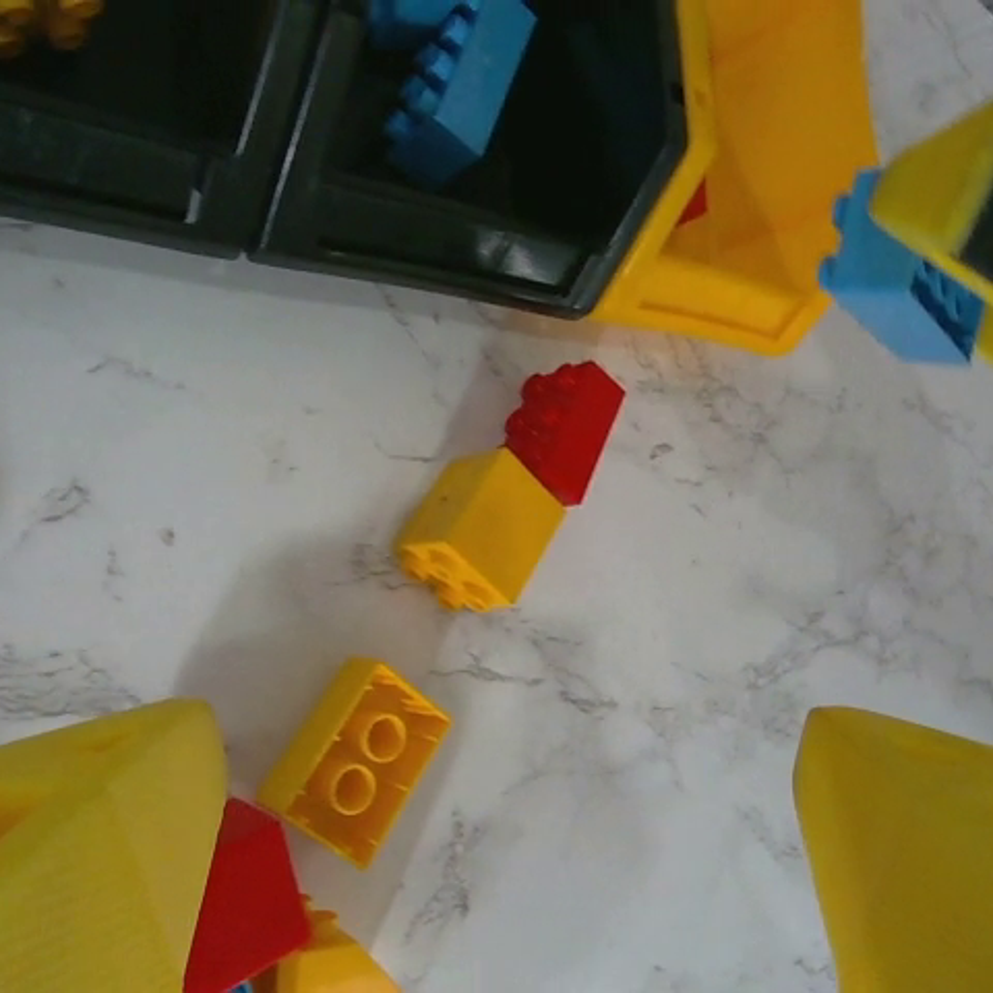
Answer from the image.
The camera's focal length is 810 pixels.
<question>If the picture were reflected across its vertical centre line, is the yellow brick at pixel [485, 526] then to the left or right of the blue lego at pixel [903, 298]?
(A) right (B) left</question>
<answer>A</answer>
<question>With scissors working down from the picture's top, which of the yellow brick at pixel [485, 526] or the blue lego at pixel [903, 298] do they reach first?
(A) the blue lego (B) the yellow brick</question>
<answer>A</answer>
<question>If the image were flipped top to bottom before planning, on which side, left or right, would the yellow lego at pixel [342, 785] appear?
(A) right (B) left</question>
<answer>B</answer>
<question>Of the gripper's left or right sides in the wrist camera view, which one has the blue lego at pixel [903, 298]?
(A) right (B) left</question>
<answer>A</answer>
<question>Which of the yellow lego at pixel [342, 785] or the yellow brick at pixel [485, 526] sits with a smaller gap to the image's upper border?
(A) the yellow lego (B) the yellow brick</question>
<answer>B</answer>
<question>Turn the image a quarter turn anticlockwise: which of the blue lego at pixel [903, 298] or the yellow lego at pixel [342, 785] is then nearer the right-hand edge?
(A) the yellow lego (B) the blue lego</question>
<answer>A</answer>
